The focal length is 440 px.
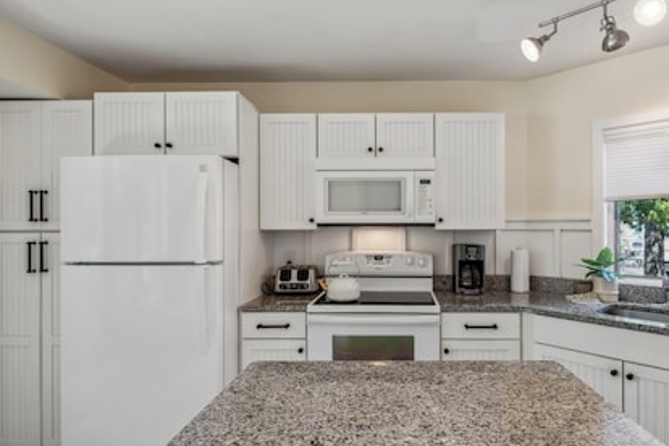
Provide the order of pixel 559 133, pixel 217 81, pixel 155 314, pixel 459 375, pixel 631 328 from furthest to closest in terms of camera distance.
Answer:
pixel 217 81
pixel 559 133
pixel 155 314
pixel 631 328
pixel 459 375

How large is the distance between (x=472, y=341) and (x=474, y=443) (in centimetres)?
171

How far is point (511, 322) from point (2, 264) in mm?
2994

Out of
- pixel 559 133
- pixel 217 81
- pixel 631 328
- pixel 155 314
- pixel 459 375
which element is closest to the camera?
pixel 459 375

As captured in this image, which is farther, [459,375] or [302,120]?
[302,120]

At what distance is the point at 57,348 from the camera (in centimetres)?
282

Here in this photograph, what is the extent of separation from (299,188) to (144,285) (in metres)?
1.11

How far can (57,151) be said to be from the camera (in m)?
2.85

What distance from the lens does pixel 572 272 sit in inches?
110

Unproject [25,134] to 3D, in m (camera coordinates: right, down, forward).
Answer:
(-1.78, -0.51, 2.86)

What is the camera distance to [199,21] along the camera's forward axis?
2456 mm

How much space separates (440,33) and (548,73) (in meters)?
1.04

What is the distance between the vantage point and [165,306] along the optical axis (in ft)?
7.91

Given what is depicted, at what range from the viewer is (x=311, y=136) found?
302cm

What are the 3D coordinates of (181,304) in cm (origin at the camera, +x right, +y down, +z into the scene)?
(-77, 43, 240)

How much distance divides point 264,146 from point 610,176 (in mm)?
2282

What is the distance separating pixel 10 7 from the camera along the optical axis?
2.42 metres

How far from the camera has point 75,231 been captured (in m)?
2.48

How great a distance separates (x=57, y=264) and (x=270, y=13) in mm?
1926

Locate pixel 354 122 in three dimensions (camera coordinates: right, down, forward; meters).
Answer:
(0.15, -0.68, 2.98)

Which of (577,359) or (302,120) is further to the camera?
(302,120)

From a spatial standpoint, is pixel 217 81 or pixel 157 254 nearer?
pixel 157 254

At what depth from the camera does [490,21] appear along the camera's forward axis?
2.24m
